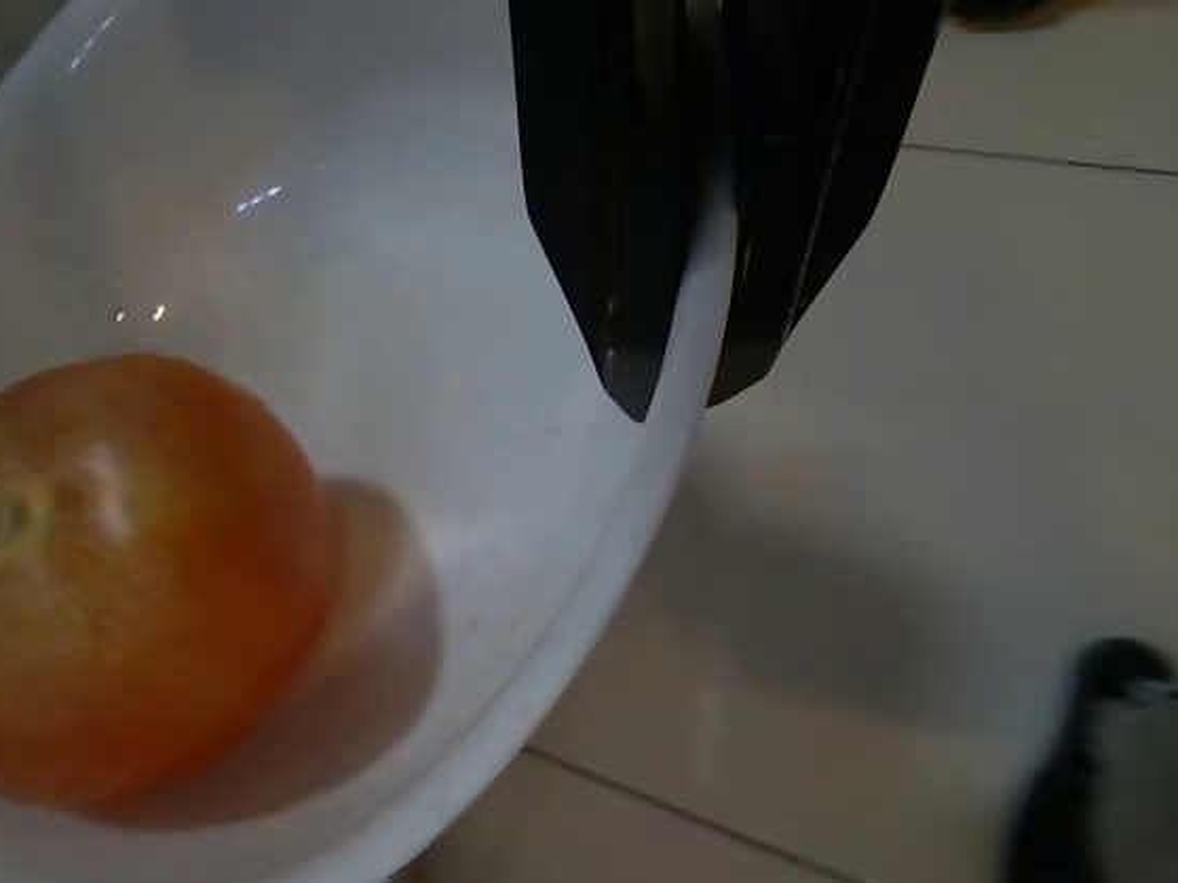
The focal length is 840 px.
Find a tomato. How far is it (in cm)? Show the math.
Location: (110, 579)
Opposite edges: (129, 355), (129, 799)
Span in pixels = 799 - 355 = 444 px
True span ~ 6.4 cm
Depth = focal length * true span / span in pixels = 840 * 6.4 / 444 = 12.1 cm
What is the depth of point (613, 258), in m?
0.073
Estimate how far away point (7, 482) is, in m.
0.114
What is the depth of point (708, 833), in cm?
60.4
